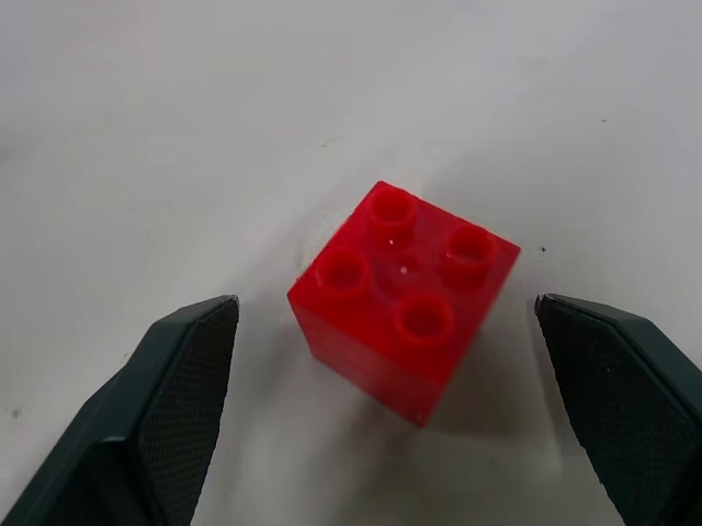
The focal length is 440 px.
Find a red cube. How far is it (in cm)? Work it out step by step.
Location: (403, 296)
Edges: (318, 255), (472, 338)
Apparent span = √((472 - 318)² + (338 - 255)²) = 175 px
Actual span ≈ 3.1 cm
Distance from the camera = focal length · actual span / apparent span = 440 · 3.1 / 175 = 7.8 cm
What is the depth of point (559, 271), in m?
0.107
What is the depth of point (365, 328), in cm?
7.5
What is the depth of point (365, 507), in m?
0.087
